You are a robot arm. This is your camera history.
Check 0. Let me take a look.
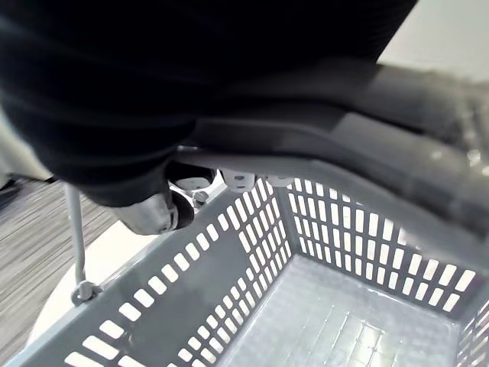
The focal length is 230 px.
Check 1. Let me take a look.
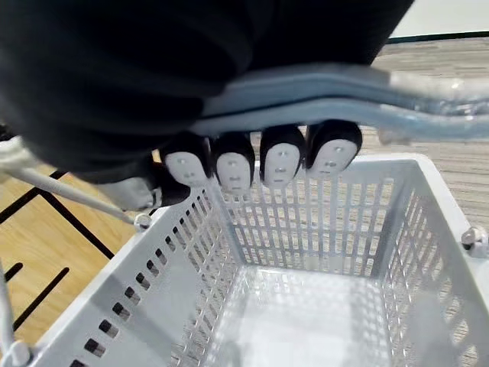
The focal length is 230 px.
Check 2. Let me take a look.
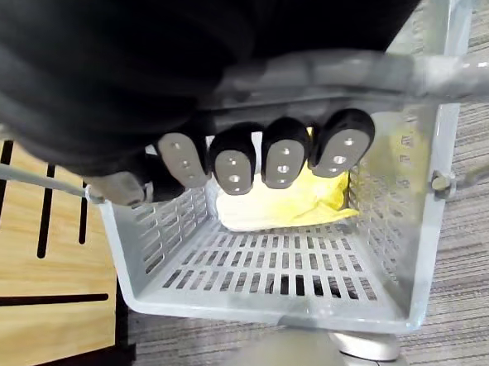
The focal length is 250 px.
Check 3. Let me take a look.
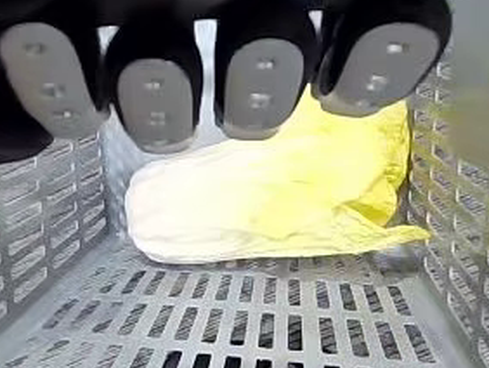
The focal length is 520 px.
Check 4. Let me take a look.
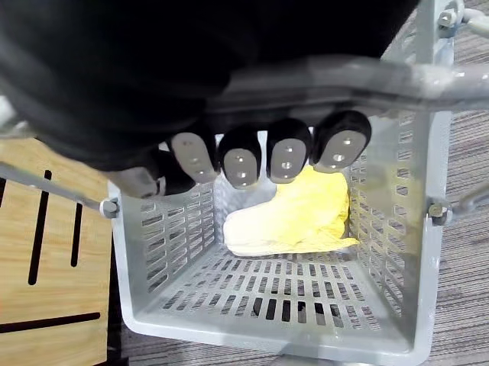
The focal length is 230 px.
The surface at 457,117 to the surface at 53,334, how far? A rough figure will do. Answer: 108 centimeters.
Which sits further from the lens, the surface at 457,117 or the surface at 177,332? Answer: The surface at 457,117.
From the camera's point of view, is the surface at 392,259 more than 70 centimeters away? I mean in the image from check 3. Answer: Nope.
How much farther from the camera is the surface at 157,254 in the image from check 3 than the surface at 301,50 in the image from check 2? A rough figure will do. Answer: 27 centimeters.
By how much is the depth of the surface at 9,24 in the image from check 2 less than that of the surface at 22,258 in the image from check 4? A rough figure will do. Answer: 44 centimeters.
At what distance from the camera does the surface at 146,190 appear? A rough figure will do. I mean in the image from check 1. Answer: 9 centimeters.
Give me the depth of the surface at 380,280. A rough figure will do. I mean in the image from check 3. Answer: 42 centimeters.
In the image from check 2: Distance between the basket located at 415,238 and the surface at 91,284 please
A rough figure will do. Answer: 69 centimeters.
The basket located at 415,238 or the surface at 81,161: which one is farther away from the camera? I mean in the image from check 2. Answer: The basket located at 415,238.
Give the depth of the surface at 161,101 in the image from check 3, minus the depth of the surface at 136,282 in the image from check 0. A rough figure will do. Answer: -8 centimeters.
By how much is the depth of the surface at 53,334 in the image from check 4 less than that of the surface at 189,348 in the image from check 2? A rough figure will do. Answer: 11 centimeters.
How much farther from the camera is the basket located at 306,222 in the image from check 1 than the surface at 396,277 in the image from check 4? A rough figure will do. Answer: 10 centimeters.
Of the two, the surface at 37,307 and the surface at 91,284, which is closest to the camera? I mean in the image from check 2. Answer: The surface at 37,307.
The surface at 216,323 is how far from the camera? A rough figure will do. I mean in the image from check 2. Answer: 61 centimeters.
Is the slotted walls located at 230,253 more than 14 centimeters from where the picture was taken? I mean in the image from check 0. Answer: Yep.
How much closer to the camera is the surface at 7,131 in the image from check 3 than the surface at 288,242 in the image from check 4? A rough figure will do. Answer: 25 centimeters.
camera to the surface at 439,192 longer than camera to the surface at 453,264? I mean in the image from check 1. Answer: Yep.
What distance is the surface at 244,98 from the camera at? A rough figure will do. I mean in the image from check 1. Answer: 8 centimeters.
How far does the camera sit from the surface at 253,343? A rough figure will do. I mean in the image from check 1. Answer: 33 centimeters.
